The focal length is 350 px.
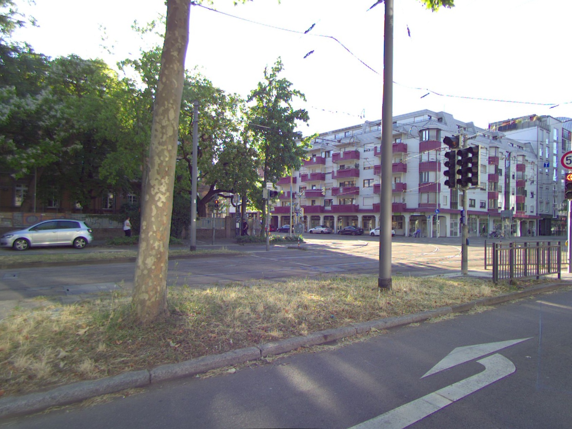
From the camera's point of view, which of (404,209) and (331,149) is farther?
(331,149)

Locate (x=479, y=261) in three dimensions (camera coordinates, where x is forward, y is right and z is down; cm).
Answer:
(1468, 807, 188)

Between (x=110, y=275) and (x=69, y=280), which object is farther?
(x=110, y=275)

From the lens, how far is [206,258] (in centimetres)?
1396

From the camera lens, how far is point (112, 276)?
9245mm

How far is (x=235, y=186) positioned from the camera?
27703 millimetres

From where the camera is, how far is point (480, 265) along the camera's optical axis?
1246cm

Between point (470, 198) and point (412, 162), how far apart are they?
13.2m

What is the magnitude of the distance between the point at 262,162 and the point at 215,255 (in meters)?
14.2

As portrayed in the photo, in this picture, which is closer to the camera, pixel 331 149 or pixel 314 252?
pixel 314 252

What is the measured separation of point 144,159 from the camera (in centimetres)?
420

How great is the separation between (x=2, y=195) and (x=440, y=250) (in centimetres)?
4140

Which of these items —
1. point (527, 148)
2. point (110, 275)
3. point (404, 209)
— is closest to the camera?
point (110, 275)

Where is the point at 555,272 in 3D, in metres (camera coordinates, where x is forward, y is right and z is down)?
(10.30, 7.89, 1.64)

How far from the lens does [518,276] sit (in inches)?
355

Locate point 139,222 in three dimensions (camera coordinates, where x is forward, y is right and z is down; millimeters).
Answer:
(4154, -1724, 92)

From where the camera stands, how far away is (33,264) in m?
11.2

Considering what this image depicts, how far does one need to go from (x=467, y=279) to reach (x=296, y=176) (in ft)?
197

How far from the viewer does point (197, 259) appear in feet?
44.3

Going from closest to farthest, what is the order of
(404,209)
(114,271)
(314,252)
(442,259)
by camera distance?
(114,271) → (442,259) → (314,252) → (404,209)

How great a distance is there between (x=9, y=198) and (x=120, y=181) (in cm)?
1657

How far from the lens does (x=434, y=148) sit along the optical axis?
48.4m

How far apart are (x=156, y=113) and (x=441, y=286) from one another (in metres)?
6.05
